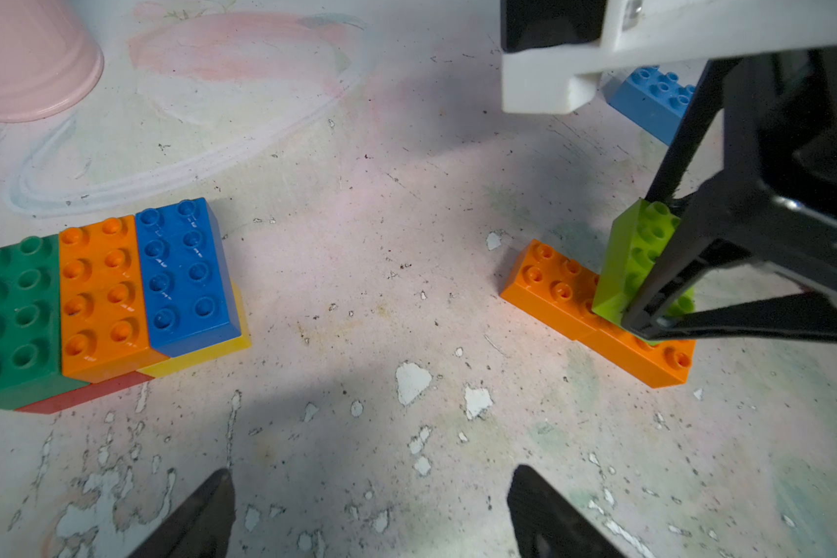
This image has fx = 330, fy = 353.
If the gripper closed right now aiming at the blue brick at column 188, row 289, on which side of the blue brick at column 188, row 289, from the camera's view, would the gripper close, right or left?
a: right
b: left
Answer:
a
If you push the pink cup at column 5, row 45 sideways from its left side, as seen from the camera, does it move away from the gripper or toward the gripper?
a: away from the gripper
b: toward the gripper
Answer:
b
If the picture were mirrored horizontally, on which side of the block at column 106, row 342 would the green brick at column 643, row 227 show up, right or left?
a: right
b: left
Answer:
b
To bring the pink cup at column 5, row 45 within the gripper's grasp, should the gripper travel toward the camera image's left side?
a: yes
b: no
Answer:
a
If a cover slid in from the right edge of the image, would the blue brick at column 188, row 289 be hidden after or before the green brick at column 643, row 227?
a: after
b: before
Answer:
a
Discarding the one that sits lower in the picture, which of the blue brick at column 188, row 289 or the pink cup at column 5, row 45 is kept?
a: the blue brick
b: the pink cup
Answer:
b
